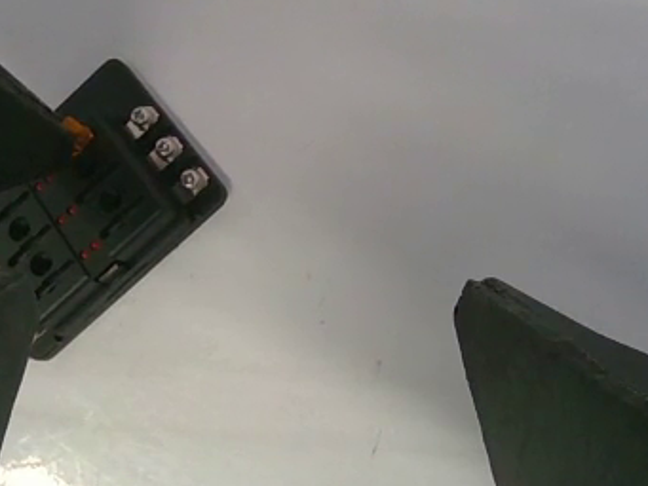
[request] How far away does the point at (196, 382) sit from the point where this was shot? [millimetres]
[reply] I'd estimate 229 millimetres.
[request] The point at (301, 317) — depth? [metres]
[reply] That's 0.225 metres.
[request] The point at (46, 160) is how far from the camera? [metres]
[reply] About 0.211 metres from the camera.
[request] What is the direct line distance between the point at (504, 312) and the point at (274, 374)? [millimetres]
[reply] Somewhere around 109 millimetres.
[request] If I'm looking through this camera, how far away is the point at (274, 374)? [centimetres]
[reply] Close to 22.4 centimetres.
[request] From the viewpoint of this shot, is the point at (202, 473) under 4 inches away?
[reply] No
